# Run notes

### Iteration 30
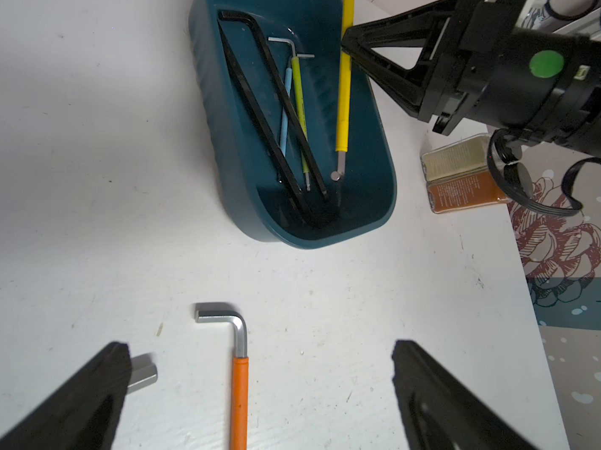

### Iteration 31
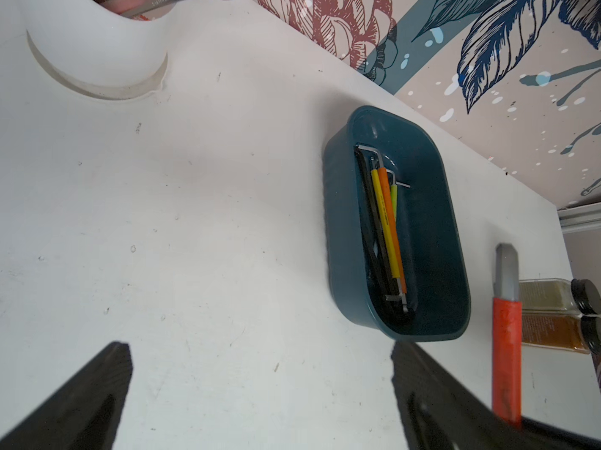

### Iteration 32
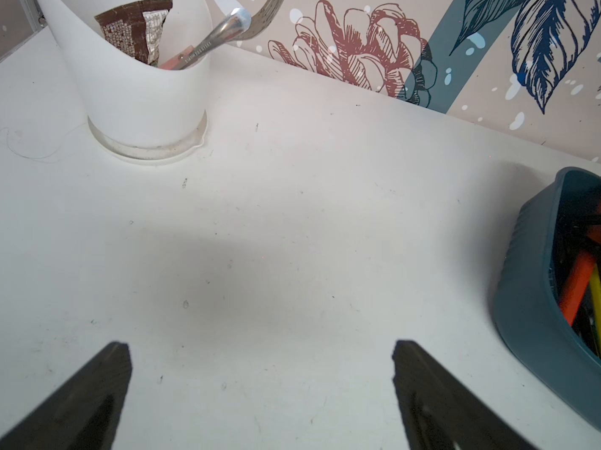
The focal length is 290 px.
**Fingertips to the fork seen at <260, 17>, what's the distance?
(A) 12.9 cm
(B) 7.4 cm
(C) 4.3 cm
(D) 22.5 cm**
(D) 22.5 cm

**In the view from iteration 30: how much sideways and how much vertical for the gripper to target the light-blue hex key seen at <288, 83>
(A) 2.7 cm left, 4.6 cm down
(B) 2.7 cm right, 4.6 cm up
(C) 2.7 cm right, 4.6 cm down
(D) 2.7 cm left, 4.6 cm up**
(B) 2.7 cm right, 4.6 cm up

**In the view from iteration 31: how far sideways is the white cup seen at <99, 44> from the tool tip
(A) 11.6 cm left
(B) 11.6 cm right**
(A) 11.6 cm left

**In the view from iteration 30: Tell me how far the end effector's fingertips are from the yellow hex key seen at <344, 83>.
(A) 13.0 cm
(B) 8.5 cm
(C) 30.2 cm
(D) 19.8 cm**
(D) 19.8 cm

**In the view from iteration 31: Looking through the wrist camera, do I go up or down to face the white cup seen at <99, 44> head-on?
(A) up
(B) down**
(A) up

